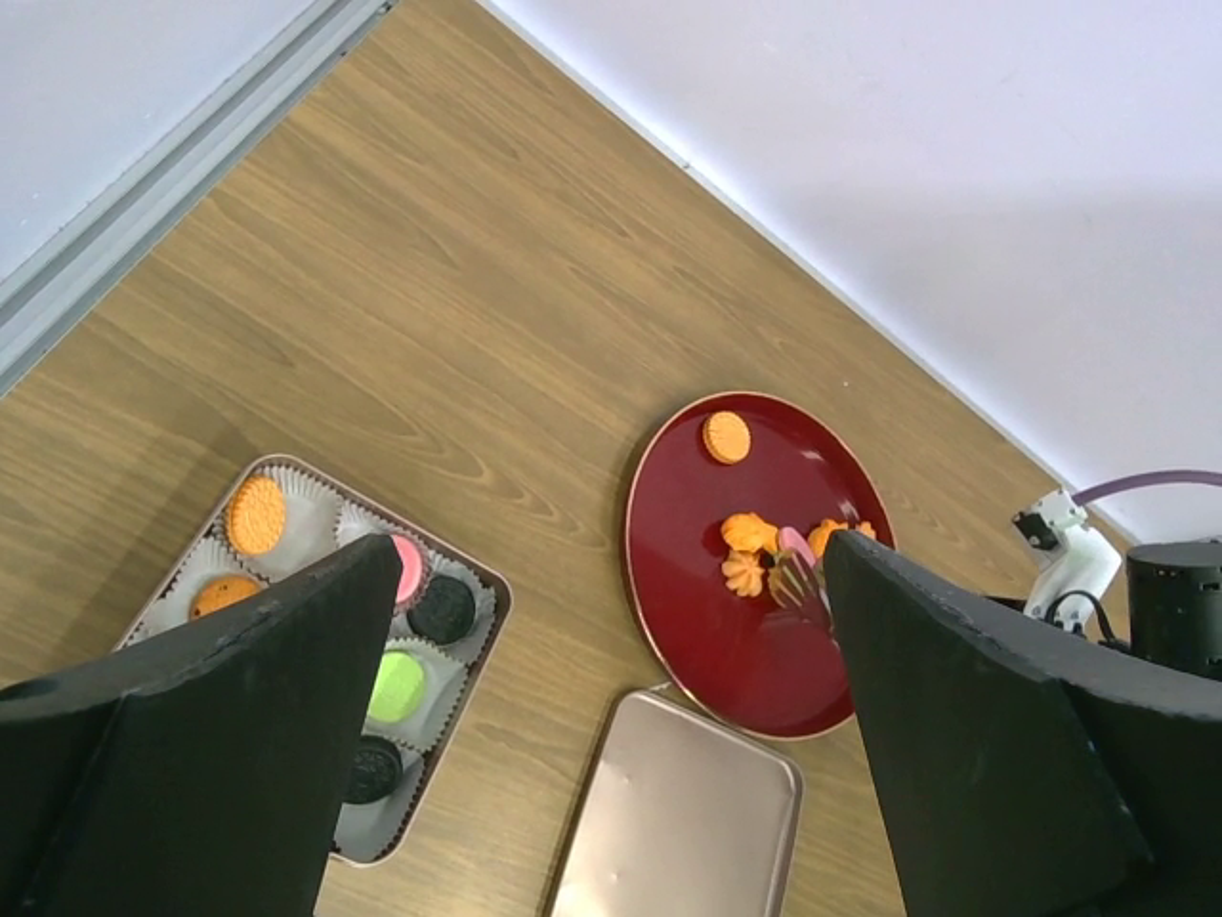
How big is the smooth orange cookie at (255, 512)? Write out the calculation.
Physical span ≈ 4.7 cm
Edge pixels: (255, 476), (255, 554)
Apparent span = 554 − 476 = 78 px
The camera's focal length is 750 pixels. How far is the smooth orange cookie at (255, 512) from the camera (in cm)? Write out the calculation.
Depth = focal length × physical span ÷ apparent span = 750 × 4.7 ÷ 78 = 45.2 cm
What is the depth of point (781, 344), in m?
0.759
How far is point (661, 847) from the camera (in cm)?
54.2
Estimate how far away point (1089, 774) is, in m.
0.066
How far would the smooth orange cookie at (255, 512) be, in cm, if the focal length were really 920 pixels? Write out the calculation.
Depth = focal length × physical span ÷ apparent span = 920 × 4.7 ÷ 78 = 55.4 cm
